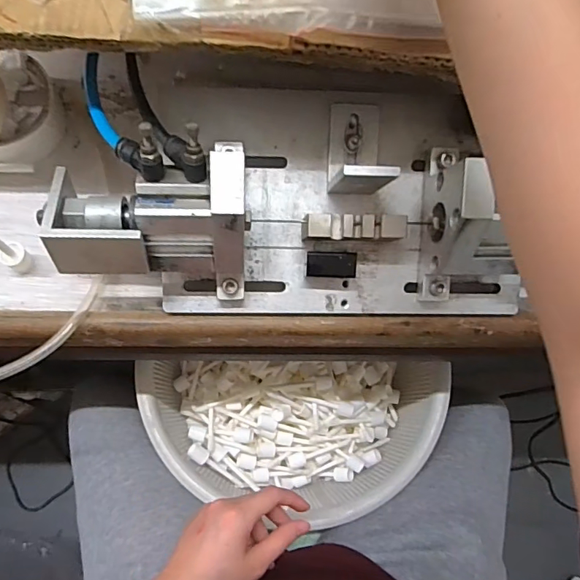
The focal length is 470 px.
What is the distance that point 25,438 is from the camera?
0.98 meters

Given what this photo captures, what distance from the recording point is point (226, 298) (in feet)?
1.14

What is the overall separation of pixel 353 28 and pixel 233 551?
34.6 centimetres

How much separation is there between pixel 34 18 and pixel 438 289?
0.993ft

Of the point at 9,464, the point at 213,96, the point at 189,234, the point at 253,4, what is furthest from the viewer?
the point at 9,464

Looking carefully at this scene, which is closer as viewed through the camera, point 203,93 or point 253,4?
point 253,4

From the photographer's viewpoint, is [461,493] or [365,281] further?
[461,493]

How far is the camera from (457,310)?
37.8cm

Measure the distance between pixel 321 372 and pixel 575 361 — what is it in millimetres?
392

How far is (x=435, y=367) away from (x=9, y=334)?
17.73 inches

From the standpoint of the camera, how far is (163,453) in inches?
19.28

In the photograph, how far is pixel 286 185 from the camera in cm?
36.4

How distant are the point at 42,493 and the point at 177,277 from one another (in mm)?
907

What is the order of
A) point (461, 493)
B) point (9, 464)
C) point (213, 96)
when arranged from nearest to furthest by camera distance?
1. point (213, 96)
2. point (461, 493)
3. point (9, 464)

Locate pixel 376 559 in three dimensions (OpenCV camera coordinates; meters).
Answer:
(0.085, 0.263, 0.425)

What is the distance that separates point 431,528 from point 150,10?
0.49 m

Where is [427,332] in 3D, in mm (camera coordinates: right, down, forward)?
(112, 37, 386)

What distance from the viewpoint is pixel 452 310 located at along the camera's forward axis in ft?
1.24

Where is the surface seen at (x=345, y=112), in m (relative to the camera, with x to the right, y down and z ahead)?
(0.039, -0.124, 0.362)

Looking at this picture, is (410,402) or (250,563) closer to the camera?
(250,563)

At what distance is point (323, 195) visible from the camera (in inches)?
14.50

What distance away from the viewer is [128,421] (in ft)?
1.77

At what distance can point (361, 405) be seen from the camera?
1.867ft
